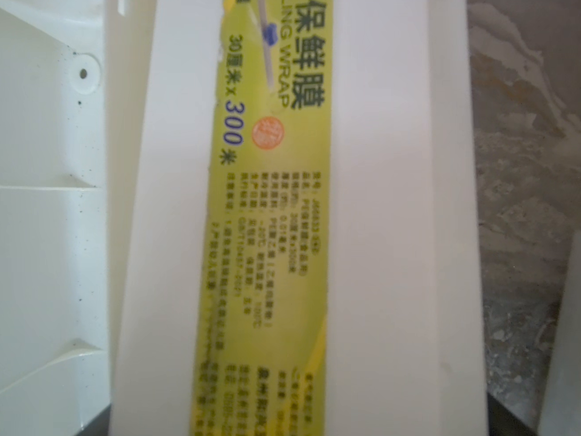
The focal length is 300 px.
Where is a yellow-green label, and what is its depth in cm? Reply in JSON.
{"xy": [259, 390], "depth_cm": 6.5}
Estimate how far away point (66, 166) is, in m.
0.160
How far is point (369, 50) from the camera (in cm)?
7.1
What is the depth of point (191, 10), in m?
0.077
